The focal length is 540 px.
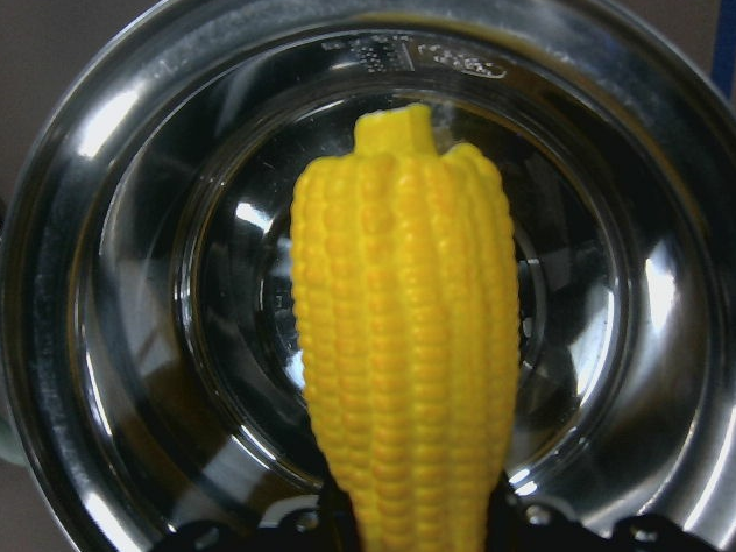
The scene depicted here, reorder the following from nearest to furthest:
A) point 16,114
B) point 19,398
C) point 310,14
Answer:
point 310,14 → point 19,398 → point 16,114

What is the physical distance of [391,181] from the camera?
0.12 metres

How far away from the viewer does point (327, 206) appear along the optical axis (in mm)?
125

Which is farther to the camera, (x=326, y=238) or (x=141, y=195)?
(x=141, y=195)

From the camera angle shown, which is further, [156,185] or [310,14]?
[156,185]

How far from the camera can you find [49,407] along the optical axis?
0.18 meters

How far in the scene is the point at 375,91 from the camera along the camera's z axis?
19.4 centimetres

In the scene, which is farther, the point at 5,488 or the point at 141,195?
the point at 5,488

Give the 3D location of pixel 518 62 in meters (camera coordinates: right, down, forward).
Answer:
(0.041, -0.058, 0.146)

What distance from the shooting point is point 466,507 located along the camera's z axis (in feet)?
0.40

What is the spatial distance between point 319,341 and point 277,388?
13.6 cm

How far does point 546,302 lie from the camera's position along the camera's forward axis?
8.92 inches

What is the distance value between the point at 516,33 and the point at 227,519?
0.20 metres

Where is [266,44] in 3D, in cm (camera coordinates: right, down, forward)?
(-2.9, -6.6, 15.4)

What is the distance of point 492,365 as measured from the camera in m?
0.13

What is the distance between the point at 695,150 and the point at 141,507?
206 millimetres

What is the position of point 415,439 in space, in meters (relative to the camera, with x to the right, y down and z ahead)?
(0.010, 0.036, 0.120)

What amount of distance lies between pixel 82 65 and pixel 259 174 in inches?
5.41

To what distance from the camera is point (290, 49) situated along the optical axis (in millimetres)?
160

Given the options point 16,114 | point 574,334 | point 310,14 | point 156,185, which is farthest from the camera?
point 16,114

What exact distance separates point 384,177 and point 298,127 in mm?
99

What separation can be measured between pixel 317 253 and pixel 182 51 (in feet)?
0.25

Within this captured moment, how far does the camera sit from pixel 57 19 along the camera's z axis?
28.2 centimetres
